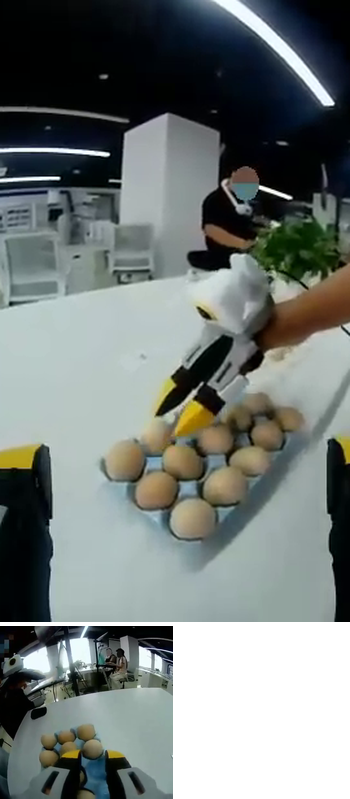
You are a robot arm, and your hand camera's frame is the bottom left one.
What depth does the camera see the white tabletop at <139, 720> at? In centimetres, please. ~21.5 centimetres
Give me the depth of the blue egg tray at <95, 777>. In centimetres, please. ~8.9 centimetres
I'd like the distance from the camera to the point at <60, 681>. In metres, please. ~0.404 metres
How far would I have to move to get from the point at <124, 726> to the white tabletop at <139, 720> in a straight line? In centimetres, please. ~6.6 centimetres
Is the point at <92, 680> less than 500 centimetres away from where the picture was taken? yep
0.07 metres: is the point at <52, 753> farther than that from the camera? yep
